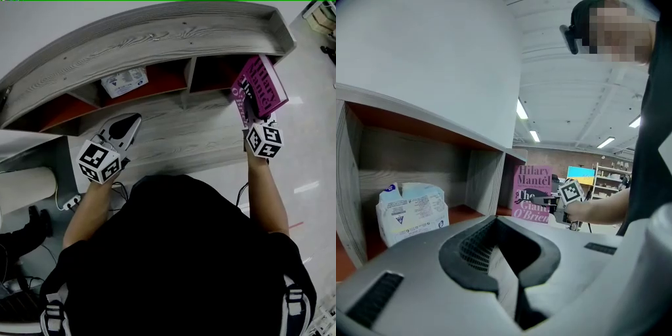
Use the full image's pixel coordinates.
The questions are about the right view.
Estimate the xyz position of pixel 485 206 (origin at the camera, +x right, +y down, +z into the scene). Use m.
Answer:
(-0.057, 0.119, 0.292)

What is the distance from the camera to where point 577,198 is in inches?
11.59

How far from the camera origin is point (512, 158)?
42.3 centimetres

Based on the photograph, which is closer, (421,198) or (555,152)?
(421,198)

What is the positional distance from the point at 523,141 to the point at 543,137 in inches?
37.34

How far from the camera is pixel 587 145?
3.610 m

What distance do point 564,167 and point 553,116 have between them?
240.6 cm

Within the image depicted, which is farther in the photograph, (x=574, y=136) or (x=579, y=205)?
(x=574, y=136)

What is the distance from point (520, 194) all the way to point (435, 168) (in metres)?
0.339

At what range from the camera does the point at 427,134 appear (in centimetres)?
16.0

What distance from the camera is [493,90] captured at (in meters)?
0.379

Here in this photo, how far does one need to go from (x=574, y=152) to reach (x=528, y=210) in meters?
4.777

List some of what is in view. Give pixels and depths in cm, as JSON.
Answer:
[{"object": "white packet", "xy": [411, 211], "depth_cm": 12.1}]

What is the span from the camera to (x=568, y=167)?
396.2cm

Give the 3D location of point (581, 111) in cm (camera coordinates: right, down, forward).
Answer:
(196.0, -140.0, 197.4)

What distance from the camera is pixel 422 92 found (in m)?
0.149

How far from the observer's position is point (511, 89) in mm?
516

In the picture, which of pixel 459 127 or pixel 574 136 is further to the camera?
pixel 574 136
